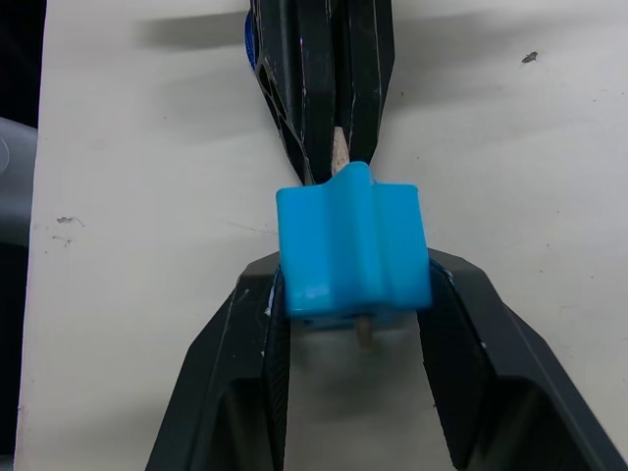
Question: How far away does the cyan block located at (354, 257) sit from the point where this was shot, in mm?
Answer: 73 millimeters.

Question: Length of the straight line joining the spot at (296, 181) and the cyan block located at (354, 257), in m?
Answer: 0.049 meters.

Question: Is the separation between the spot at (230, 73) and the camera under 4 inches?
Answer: Nope.

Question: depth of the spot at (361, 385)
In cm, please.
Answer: 9.0 centimeters.

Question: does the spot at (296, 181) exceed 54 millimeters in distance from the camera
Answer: Yep.

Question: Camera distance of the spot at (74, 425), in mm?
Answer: 90 millimeters.

